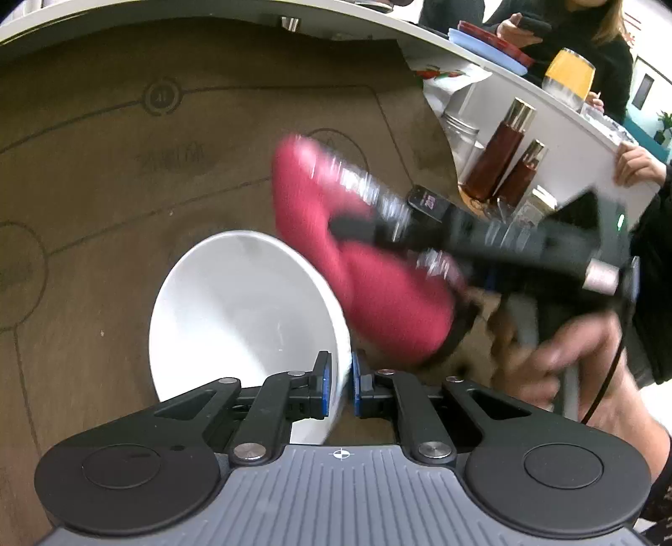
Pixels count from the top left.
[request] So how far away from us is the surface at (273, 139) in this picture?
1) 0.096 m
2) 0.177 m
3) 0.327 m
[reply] 3)
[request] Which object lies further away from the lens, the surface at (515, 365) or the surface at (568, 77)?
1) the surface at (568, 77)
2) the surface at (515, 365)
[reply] 1)
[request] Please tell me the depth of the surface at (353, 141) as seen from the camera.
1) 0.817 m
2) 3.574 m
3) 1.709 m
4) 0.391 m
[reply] 4)
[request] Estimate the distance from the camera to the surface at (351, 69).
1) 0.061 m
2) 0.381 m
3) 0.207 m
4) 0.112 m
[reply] 2)
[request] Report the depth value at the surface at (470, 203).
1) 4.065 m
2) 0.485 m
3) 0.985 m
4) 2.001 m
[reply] 2)
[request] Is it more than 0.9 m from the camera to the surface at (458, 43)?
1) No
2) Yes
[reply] 1)
